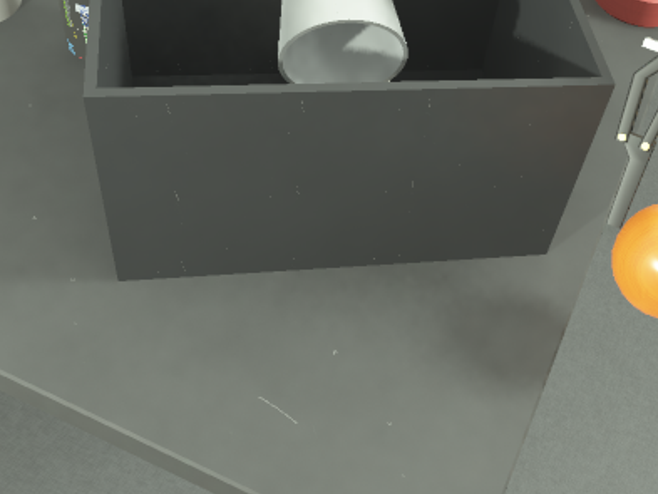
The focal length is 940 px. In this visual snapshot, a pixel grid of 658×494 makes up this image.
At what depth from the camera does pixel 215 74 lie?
758 millimetres

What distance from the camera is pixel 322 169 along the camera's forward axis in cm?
57.1

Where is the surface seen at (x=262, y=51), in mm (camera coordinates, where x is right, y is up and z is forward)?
(-53, 155, 743)

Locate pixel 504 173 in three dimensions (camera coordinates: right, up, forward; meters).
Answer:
(0.113, 0.047, 0.594)

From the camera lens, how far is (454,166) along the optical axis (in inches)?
22.94

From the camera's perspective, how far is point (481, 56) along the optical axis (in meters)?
0.772

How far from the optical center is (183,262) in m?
0.630

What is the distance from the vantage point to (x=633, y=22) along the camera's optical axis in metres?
0.834

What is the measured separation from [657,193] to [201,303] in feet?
3.777

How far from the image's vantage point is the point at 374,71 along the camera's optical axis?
2.038ft

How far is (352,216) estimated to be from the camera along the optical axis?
612 millimetres

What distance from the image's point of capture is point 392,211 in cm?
61.3

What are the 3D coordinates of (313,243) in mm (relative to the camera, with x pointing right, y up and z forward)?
(-10, 2, 631)
